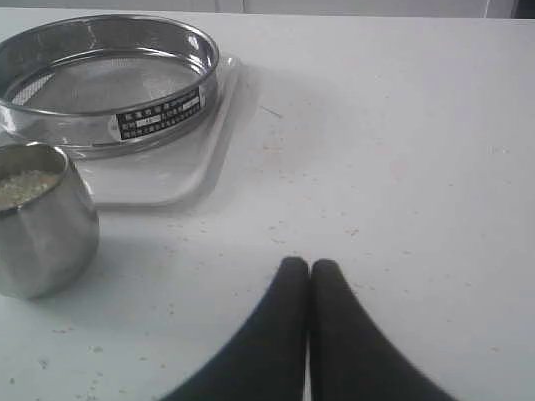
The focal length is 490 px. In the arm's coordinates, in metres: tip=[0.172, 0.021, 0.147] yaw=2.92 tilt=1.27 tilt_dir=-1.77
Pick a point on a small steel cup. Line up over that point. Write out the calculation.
Small steel cup: at (35, 220)
Where the gripper would land: below the image
Gap right in the image ≈ -0.155 m
Gap up in the image ≈ 0.124 m
Image right, in the arm's axes = (cos(yaw), sin(yaw)) = (cos(2.92), sin(2.92)) = (-0.976, 0.220)
Image up, in the arm's axes = (-sin(yaw), cos(yaw)) = (-0.220, -0.976)
Move = gap right * image right + gap up * image up = -0.155 * (-0.976, 0.220) + 0.124 * (-0.220, -0.976) = (0.124, -0.155) m
Goal = tip + move = (0.172, 0.021) + (0.124, -0.155) = (0.296, -0.134) m
Distance to move = sqrt(0.124^2 + (-0.155)^2) = 0.198 m
Lined up already (within 0.02 m)? 0.198 >= 0.02, so no
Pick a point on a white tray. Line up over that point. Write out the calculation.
White tray: at (182, 171)
Where the gripper would land: below the image
Gap right in the image ≈ -0.114 m
Gap up in the image ≈ 0.249 m
Image right, in the arm's axes = (cos(yaw), sin(yaw)) = (cos(2.92), sin(2.92)) = (-0.976, 0.220)
Image up, in the arm's axes = (-sin(yaw), cos(yaw)) = (-0.220, -0.976)
Move = gap right * image right + gap up * image up = -0.114 * (-0.976, 0.220) + 0.249 * (-0.220, -0.976) = (0.056, -0.268) m
Goal = tip + move = (0.172, 0.021) + (0.056, -0.268) = (0.228, -0.247) m
Distance to move = sqrt(0.056^2 + (-0.268)^2) = 0.274 m
Lined up already (within 0.02 m)? 0.274 >= 0.02, so no
